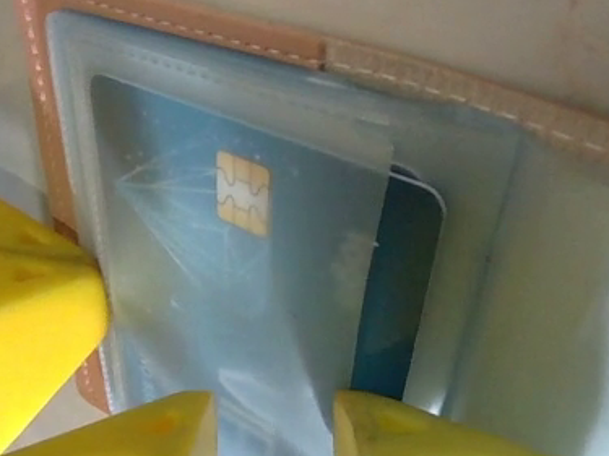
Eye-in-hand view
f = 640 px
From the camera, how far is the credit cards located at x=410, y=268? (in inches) It's 3.3 in away.
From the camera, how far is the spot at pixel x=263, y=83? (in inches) It's 3.3 in away.
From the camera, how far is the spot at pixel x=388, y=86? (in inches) It's 3.0 in away.
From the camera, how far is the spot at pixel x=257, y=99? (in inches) It's 3.4 in away.
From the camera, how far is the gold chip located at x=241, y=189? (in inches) It's 3.8 in away.
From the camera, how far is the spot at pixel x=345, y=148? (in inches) It's 3.2 in away.
